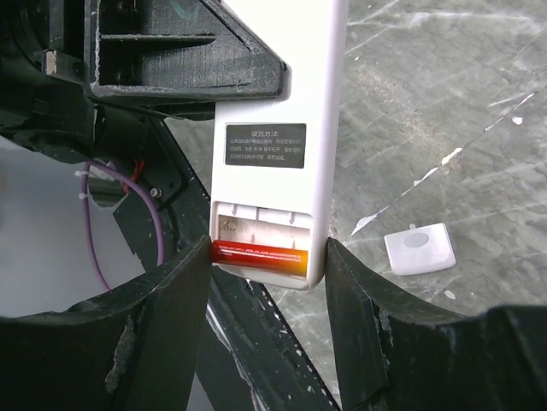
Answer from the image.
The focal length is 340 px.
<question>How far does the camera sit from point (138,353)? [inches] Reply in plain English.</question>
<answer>Seen from the camera, point (138,353) lies at a depth of 2.8 inches.</answer>
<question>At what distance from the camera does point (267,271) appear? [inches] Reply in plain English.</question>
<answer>The estimated depth of point (267,271) from the camera is 5.6 inches.</answer>
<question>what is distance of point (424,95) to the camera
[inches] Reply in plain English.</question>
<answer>Point (424,95) has a depth from the camera of 11.1 inches.</answer>
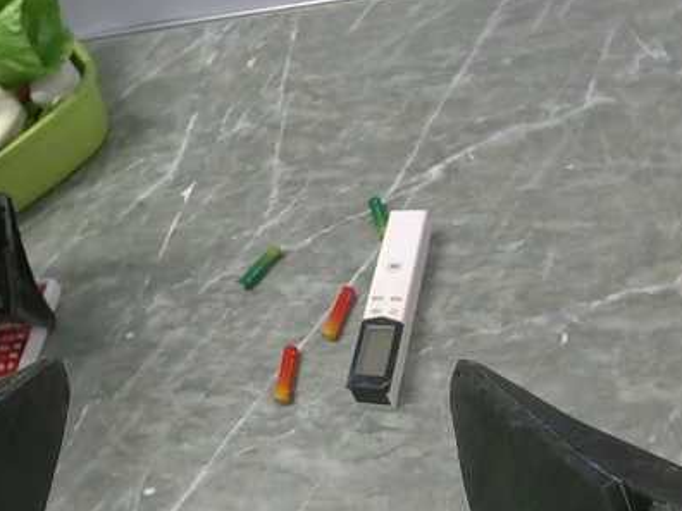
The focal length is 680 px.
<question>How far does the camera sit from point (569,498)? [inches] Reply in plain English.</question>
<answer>Seen from the camera, point (569,498) lies at a depth of 3.5 inches.</answer>
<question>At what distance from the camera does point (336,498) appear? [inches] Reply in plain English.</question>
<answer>The estimated depth of point (336,498) from the camera is 16.1 inches.</answer>
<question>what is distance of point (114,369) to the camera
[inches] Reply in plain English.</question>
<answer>Point (114,369) has a depth from the camera of 20.6 inches.</answer>
